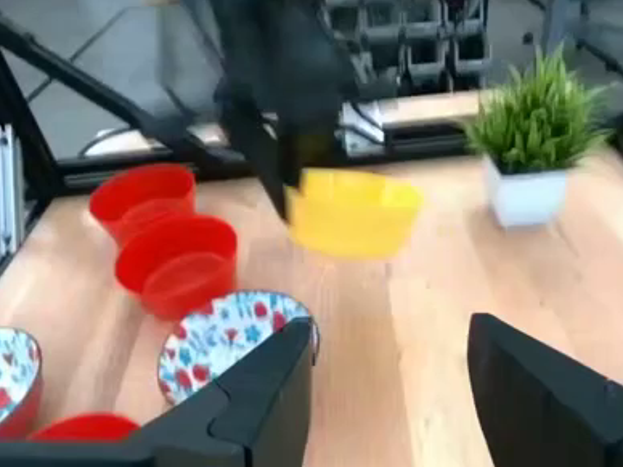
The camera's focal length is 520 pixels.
> Using depth, how far is pixel 256,268 from pixel 567,111? Measure in cm. No need to be exact.
33cm.
> How far is pixel 442,347 from where the picture was taken? Measure in cm. No need to be exact.
42cm.
> Distance of pixel 501,66 relative to pixel 442,347? Measure in cm. No need to be exact.
278cm.
> How much is the distance from pixel 246,344 to pixel 116,42? Measure in cm. No need to be exact.
395cm.
